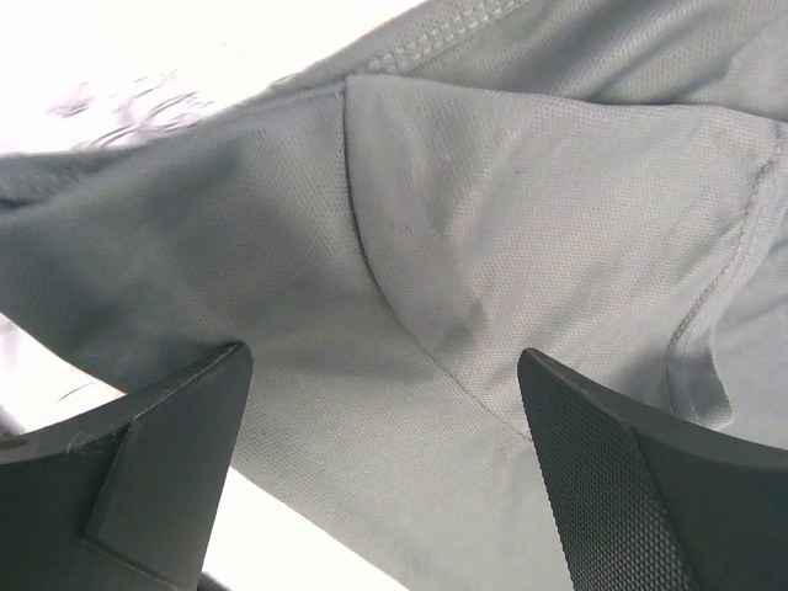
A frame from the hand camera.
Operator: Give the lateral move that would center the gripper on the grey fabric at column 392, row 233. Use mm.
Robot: I'd say 4 mm right.
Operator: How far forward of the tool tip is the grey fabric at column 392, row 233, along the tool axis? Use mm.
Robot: 28 mm in the pointing direction.
